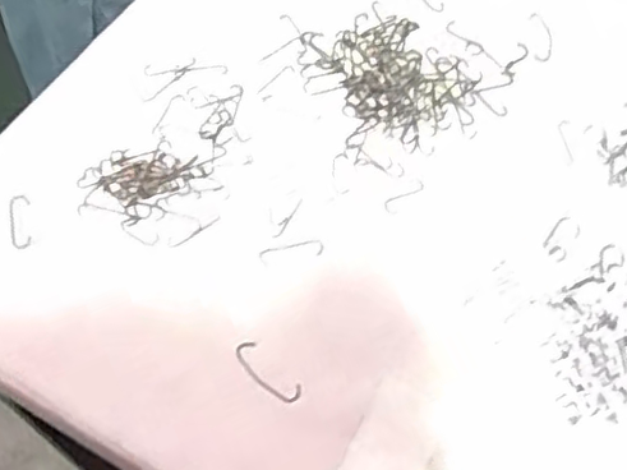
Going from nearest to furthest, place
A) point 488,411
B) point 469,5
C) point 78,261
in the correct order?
point 488,411, point 78,261, point 469,5

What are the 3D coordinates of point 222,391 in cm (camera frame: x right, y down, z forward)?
(-5.5, 9.6, 47.4)

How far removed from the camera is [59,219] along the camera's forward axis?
20.94 inches

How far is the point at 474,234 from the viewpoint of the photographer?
0.533 metres

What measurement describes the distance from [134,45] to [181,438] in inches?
12.32

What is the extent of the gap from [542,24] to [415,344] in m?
0.308

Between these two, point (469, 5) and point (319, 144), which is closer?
point (319, 144)

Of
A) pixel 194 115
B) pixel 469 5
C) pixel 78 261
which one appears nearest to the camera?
pixel 78 261

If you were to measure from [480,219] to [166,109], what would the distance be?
0.245 metres

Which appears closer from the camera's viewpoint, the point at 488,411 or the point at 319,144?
the point at 488,411

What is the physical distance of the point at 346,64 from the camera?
0.606 m

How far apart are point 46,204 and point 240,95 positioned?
6.40 inches

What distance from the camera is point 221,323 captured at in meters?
0.496

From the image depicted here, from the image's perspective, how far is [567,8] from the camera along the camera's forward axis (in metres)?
0.643

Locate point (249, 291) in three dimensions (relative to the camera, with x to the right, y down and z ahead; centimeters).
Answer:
(-4.2, 3.7, 50.8)

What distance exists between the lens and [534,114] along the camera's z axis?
58.2 centimetres

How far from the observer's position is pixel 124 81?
589 millimetres

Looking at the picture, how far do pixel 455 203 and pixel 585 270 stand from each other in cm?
10.0

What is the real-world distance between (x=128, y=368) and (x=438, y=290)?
0.672 feet

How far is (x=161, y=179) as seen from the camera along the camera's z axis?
548 mm

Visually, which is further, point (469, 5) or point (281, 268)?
point (469, 5)

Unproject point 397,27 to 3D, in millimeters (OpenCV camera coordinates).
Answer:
(68, -168, 622)

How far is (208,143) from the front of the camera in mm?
564
